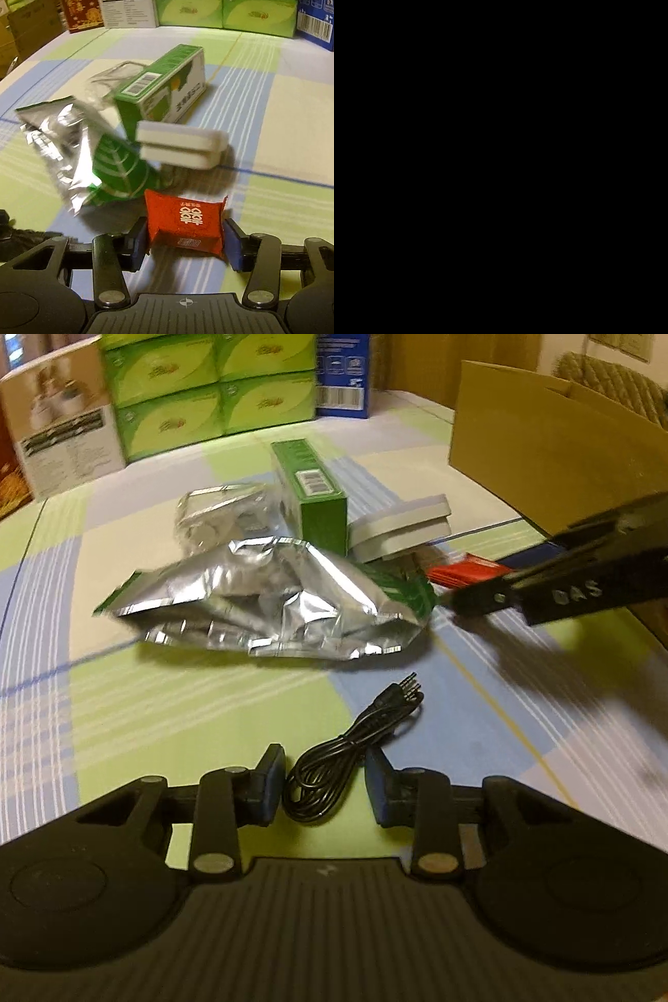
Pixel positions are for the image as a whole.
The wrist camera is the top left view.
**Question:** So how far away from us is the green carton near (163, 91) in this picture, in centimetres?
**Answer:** 21.4

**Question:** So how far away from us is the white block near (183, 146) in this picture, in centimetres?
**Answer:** 16.9

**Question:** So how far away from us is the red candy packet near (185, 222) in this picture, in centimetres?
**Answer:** 13.3

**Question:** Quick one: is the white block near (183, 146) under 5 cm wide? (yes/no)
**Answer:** Yes.

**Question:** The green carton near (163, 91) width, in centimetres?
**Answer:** 6.1

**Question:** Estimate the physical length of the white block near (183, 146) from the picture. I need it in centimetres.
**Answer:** 6.3

